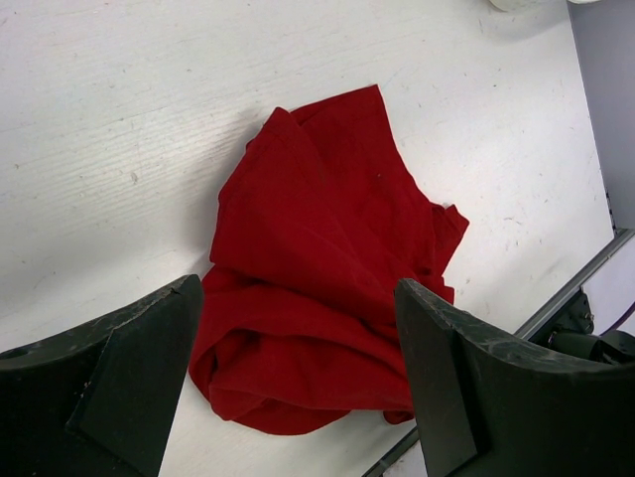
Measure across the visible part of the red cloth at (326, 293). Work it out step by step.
Actual span: about 31.8 cm
Opposite edges: (301, 432), (365, 88)
Span in the image = sqrt((365 - 301)^2 + (432 - 88)^2) = 350 px
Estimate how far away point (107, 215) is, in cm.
27.3
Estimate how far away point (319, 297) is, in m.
0.263
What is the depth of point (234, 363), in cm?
26.6
